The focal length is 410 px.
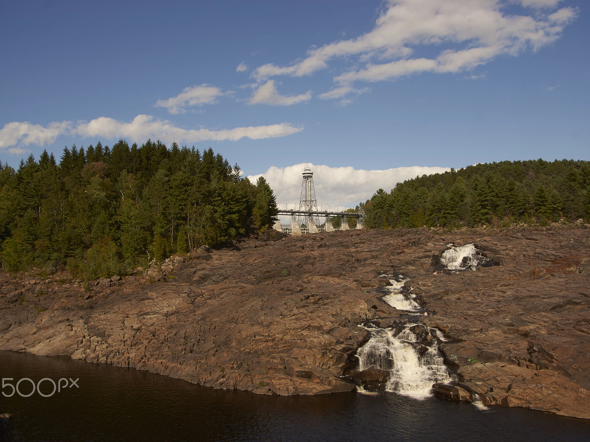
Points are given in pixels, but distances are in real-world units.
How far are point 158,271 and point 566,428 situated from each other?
57847 millimetres

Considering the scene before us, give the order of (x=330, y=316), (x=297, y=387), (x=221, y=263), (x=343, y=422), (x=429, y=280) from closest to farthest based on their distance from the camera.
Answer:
1. (x=343, y=422)
2. (x=297, y=387)
3. (x=330, y=316)
4. (x=429, y=280)
5. (x=221, y=263)

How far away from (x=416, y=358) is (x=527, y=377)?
940cm

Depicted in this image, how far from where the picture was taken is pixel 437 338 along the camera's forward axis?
4024 cm

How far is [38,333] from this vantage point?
55.6 m

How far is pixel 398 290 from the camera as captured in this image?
173 feet

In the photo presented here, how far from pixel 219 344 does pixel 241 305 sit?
6.40m

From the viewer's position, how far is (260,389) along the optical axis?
38019 mm

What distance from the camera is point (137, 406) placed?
36.0 m

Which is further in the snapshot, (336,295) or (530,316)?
(336,295)

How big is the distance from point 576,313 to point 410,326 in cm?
1585

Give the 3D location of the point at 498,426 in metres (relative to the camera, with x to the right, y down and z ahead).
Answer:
(14.77, 14.95, 29.03)

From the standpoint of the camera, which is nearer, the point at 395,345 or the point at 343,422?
the point at 343,422

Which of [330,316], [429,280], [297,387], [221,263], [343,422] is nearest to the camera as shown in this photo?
[343,422]

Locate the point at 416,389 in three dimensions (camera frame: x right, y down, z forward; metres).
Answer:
(10.88, 15.12, 36.19)

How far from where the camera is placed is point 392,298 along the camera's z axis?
165ft

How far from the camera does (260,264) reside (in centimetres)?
6766

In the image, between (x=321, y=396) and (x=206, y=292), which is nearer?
(x=321, y=396)

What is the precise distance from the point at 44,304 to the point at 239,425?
46154mm

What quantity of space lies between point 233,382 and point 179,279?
92.4 feet

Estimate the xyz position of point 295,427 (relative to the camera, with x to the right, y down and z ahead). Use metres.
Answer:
(0.01, 15.73, 30.99)

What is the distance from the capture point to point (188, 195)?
7889cm

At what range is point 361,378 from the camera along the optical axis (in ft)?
125
